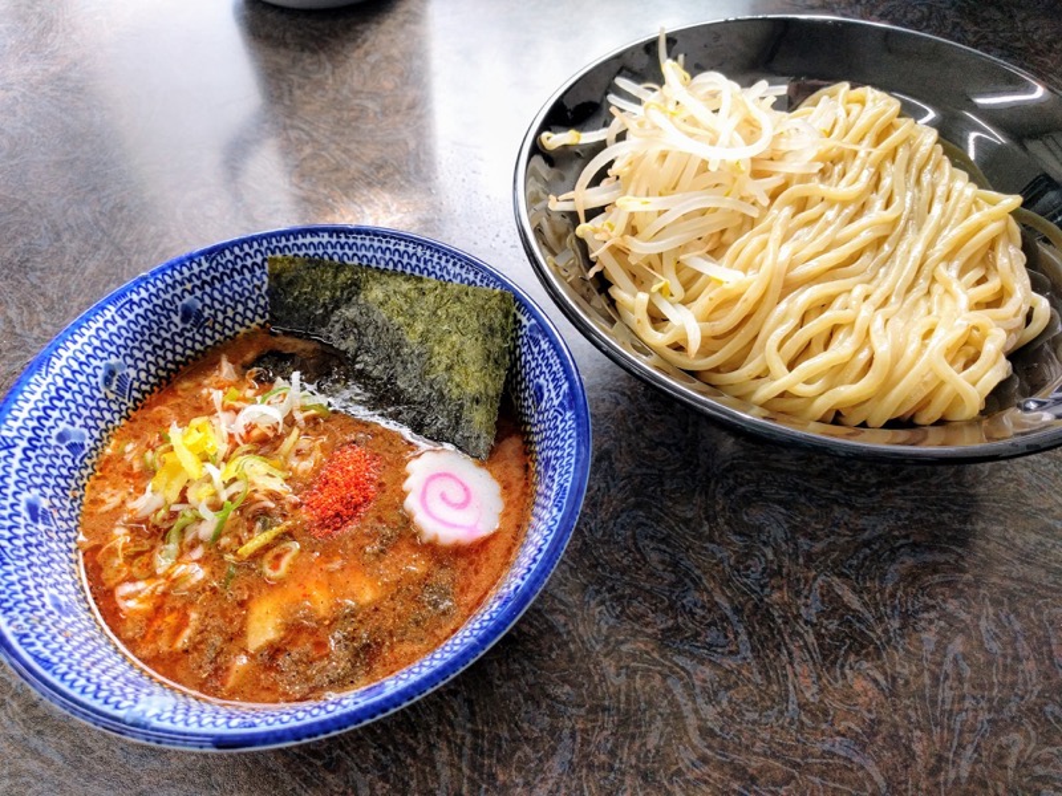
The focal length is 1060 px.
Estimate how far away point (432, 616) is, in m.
0.29
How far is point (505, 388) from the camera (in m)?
0.33
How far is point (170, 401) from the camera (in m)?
0.33
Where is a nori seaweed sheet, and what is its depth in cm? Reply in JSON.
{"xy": [406, 341], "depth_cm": 33.4}
